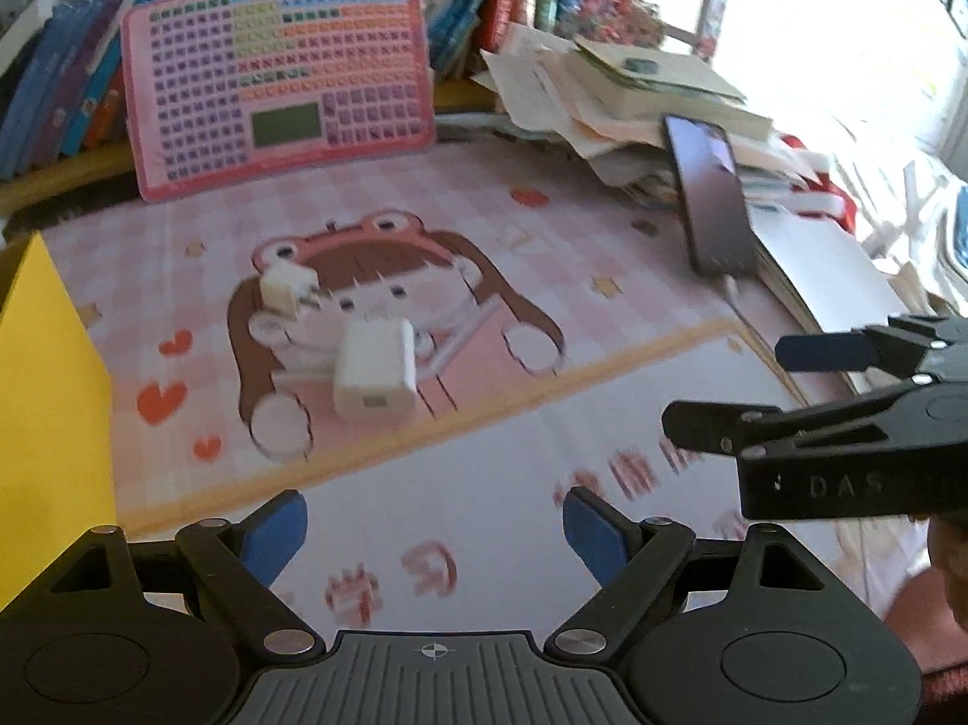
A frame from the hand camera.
In terms of the image's left and right, which way does the smaller white plug go to reach the yellow box at x=36, y=423?
[A] left
[B] right
A

Is the white charger narrow enough for gripper fingers that max out at 90 millimetres?
[A] No
[B] Yes
B

To get to the yellow box at x=36, y=423, must the white charger move right or left in the picture?
[A] left
[B] right
A

is the yellow box at x=36, y=423 farther from the camera than the white charger or closer? pick one please
[A] farther
[B] closer
B

Would a robot that picked up the yellow box at x=36, y=423 and carried it to the smaller white plug need to move it farther from the camera or closer to the camera?
[A] closer
[B] farther
B

Down or up in the picture: which way must the yellow box at x=36, y=423 go to end up at the smaller white plug?
[A] up
[B] down
A

